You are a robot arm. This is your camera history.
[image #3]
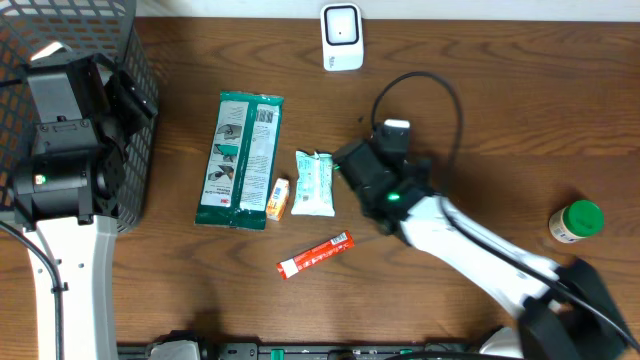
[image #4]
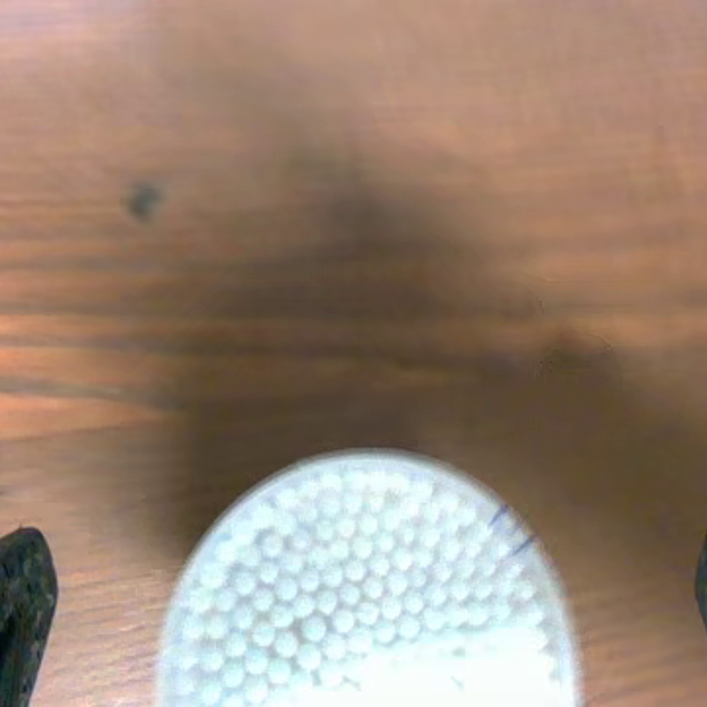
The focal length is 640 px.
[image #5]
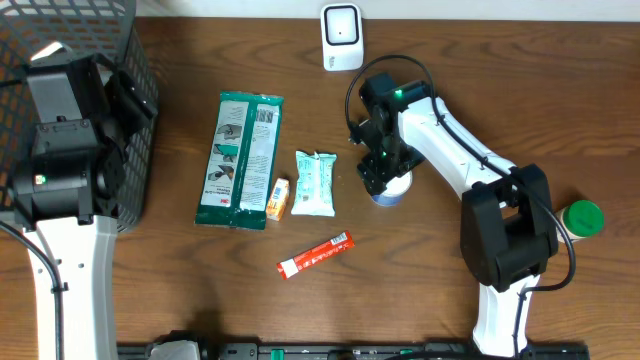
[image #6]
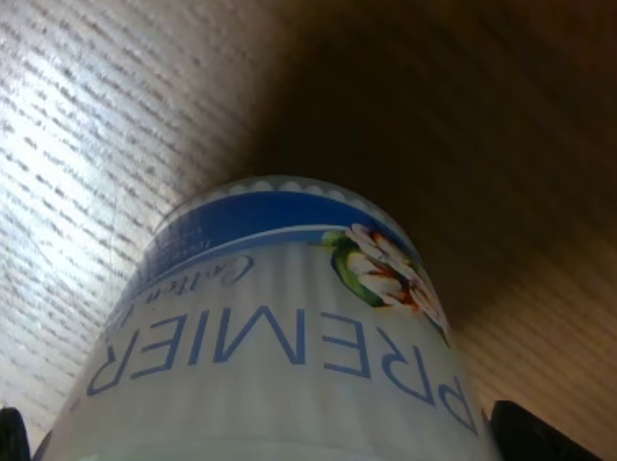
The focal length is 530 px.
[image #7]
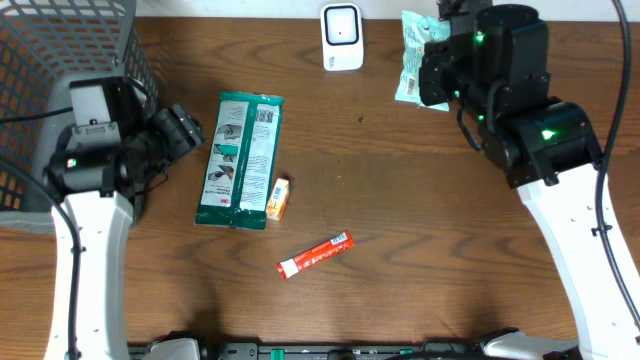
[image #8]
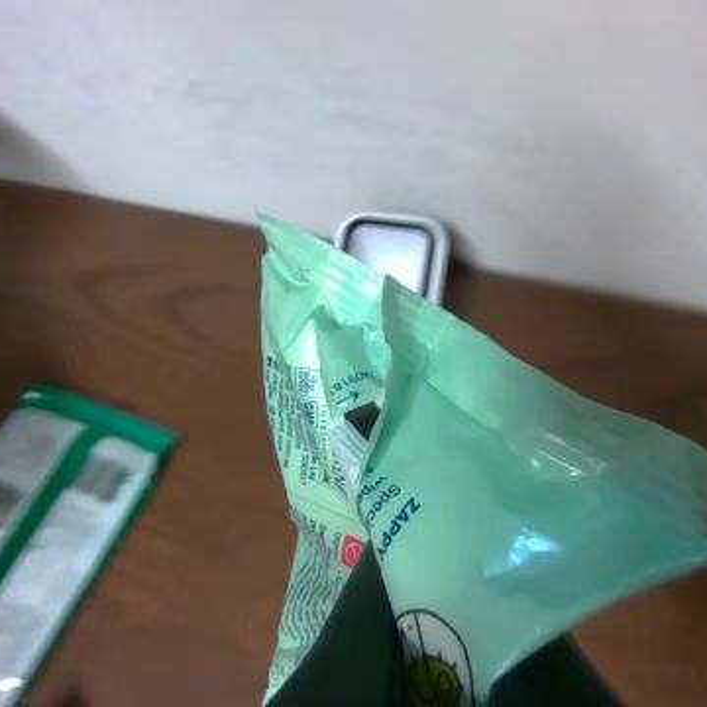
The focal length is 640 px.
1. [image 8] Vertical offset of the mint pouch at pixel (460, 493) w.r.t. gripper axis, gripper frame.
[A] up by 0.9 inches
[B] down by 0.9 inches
A
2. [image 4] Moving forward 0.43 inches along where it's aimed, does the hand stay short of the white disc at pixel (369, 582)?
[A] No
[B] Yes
B
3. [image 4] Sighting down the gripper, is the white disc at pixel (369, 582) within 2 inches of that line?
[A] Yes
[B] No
A
